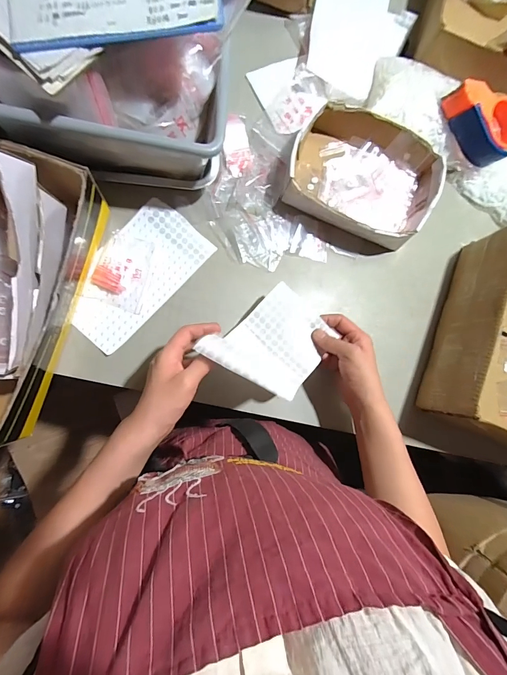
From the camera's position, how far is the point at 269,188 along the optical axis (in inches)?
21.17

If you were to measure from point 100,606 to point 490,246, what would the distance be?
0.647 m

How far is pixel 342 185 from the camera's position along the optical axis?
0.551 m

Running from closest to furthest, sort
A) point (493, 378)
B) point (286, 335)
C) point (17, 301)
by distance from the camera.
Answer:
point (17, 301) → point (286, 335) → point (493, 378)

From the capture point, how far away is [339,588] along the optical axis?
180 mm

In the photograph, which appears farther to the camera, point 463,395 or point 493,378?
point 493,378

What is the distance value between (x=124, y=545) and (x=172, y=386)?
0.163m

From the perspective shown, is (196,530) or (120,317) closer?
(196,530)

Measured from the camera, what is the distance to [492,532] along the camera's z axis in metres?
0.612

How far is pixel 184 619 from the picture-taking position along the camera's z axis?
17.7 cm

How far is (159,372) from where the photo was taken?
369 millimetres

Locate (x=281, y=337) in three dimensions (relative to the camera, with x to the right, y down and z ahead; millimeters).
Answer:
(40, 0, 473)

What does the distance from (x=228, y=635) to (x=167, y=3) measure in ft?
1.695

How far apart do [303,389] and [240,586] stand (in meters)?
0.354

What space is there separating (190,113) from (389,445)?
0.510 metres

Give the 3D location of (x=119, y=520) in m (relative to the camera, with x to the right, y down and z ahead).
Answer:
(-0.103, 0.141, 0.253)

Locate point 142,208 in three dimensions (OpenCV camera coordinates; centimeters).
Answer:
(-17.1, -19.8, 50.6)

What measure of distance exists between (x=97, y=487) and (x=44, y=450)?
65.7cm

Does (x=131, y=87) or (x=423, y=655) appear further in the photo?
(x=131, y=87)

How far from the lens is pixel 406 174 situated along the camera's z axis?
57.6 centimetres

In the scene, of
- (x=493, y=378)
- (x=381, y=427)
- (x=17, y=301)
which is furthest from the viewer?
(x=493, y=378)

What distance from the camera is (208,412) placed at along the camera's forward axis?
53.2 centimetres

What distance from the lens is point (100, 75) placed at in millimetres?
365
